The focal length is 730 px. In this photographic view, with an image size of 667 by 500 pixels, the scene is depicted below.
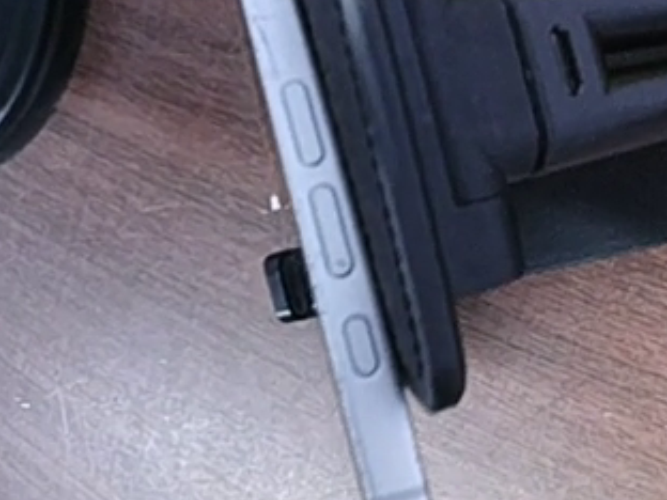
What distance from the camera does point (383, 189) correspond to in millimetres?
73

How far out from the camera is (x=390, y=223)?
7.4 centimetres

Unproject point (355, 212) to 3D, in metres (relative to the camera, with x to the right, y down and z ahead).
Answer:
(0.003, -0.004, 0.087)

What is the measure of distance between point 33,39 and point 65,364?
0.097 m

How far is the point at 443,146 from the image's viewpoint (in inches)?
3.12

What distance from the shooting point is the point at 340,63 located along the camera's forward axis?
74 mm

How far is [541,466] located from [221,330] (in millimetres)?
89

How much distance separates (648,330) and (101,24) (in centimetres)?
16.3

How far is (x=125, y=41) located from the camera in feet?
0.614

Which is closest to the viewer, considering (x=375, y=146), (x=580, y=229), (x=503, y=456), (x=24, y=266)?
(x=375, y=146)

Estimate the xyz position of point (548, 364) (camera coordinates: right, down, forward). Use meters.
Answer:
(0.050, 0.027, 0.162)

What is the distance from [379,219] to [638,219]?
0.088 meters

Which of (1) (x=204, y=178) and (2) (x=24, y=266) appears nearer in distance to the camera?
(1) (x=204, y=178)

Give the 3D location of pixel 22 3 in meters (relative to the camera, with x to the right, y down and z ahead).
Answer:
(-0.086, -0.068, 0.180)

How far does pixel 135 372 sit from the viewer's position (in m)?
0.200

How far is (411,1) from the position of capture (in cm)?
7.9

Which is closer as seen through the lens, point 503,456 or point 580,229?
point 580,229

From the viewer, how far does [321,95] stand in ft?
0.295

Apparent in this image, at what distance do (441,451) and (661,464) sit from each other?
0.177 feet

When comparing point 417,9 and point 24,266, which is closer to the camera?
point 417,9

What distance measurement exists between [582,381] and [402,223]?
0.107 metres

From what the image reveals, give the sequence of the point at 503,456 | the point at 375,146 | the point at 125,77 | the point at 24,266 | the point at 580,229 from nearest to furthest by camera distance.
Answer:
the point at 375,146
the point at 580,229
the point at 503,456
the point at 125,77
the point at 24,266

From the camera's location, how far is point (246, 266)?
18.4 cm
